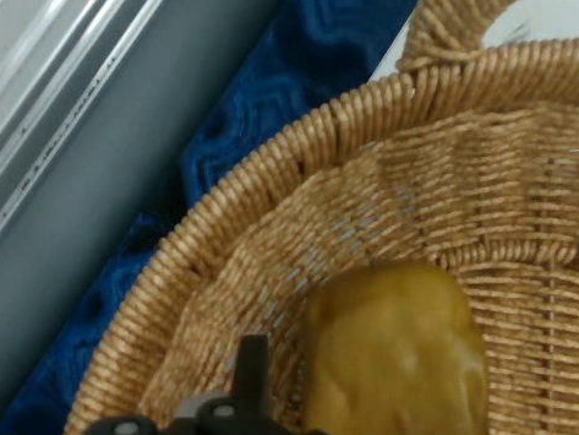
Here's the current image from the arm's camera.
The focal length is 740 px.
Estimate depth: the point at (523, 378). [mm] -> 244
Which is nearer to the camera, would you say: the point at (125, 130) or the point at (471, 346)? -> point at (471, 346)
distance camera the yellow-brown potato at (399, 365)
[mm] -> 199
